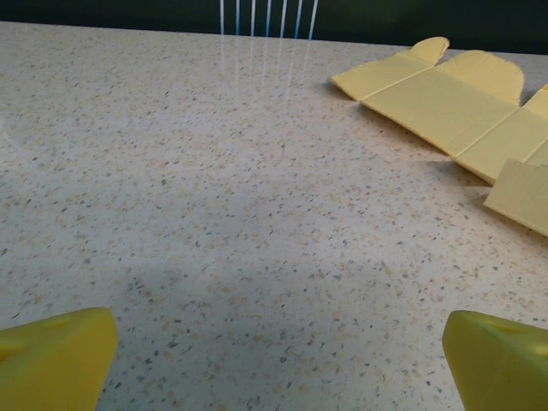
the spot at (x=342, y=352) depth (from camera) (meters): 0.164
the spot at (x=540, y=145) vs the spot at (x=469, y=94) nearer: spot at (x=540, y=145)
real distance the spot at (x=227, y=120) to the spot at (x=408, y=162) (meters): 0.152
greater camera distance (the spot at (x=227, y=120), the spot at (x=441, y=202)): spot at (x=227, y=120)
